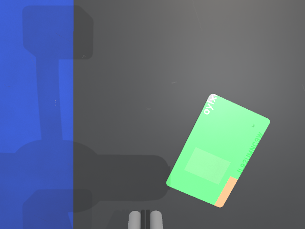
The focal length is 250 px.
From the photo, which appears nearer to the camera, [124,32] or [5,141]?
[124,32]

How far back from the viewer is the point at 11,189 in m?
0.21

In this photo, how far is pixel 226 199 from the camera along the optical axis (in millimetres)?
214

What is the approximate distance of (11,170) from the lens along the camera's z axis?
21.1 cm

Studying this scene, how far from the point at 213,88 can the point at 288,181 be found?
0.341 ft

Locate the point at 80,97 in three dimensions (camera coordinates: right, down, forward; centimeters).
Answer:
(-5.7, -1.3, 19.6)

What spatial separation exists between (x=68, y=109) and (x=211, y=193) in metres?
0.14

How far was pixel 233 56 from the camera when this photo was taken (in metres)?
0.19

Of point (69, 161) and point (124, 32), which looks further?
point (69, 161)

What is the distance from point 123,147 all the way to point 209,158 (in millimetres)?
72

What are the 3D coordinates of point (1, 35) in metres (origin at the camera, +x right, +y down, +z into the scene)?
(-0.115, -0.060, 0.189)

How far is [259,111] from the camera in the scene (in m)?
0.20

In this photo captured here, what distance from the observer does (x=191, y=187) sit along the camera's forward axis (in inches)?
8.29

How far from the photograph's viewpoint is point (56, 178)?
0.698 feet

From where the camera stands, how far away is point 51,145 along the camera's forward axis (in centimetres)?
20.6

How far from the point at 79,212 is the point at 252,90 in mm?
179
